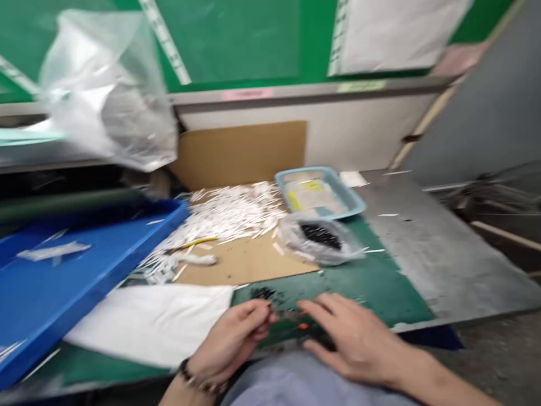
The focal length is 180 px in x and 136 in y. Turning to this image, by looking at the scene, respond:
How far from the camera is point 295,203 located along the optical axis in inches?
23.41

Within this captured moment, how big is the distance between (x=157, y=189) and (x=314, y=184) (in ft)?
1.631

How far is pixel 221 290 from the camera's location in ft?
1.375

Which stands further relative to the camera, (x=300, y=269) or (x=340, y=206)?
(x=340, y=206)

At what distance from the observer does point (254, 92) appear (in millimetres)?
401

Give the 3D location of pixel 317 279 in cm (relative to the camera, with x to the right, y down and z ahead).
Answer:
(11.7, 24.7, 42.6)

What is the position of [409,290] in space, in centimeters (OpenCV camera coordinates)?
(32.3, 26.9, 38.7)

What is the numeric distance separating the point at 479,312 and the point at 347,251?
0.324 meters

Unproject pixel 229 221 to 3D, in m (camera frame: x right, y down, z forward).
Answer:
(-0.124, 0.078, 0.568)

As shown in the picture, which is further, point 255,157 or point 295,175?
point 295,175

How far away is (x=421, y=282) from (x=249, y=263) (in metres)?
0.421

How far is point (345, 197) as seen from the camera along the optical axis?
56.6 centimetres

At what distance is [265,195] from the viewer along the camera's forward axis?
0.642 m

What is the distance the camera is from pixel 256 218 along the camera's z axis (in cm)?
56.8

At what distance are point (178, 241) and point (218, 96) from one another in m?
0.496

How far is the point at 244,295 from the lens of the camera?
41.5cm

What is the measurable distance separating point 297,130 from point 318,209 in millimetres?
312

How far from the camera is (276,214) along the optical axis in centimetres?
57.2

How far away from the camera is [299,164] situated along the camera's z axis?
0.634 m

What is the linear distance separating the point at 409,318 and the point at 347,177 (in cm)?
58.2
